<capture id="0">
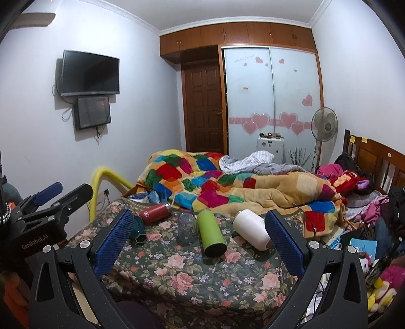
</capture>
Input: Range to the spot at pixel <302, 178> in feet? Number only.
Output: 2.3
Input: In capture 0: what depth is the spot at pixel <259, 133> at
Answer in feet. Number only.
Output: 7.1
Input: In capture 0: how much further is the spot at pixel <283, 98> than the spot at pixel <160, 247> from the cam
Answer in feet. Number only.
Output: 4.6
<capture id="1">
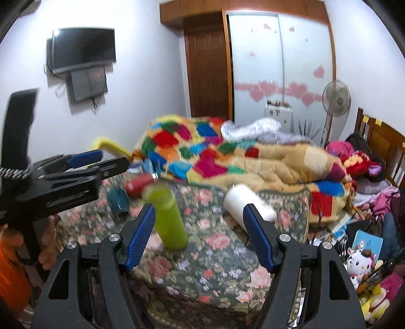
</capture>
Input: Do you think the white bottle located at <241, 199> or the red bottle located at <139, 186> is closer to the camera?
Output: white bottle
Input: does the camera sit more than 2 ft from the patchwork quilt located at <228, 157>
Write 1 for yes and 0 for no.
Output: 1
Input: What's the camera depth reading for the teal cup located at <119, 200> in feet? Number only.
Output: 1.5
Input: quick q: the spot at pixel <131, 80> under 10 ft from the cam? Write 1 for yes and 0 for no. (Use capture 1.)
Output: 1
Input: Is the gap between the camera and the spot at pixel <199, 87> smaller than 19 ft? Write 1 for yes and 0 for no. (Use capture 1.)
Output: 1
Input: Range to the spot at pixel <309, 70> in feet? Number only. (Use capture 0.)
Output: 5.0
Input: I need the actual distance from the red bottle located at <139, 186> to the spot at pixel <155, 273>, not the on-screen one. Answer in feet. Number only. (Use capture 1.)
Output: 1.0
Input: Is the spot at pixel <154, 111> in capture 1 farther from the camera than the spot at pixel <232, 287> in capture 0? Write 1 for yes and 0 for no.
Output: 1
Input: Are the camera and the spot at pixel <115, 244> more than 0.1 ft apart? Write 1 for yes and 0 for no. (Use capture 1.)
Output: 1
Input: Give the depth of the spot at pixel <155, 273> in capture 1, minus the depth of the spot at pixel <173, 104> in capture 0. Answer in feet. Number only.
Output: -8.3
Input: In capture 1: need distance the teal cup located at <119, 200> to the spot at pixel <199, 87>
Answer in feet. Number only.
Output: 9.3
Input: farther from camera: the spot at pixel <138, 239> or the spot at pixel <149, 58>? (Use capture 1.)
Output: spot at pixel <149, 58>
